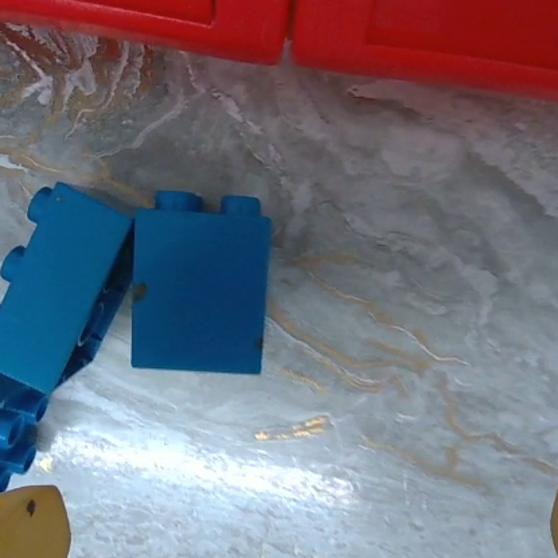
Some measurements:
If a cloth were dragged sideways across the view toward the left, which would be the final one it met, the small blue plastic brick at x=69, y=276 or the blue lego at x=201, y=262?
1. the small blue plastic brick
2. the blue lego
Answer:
1
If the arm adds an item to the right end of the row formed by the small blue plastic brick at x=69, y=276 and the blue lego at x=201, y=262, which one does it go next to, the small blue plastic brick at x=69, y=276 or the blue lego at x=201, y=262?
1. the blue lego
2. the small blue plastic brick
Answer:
1
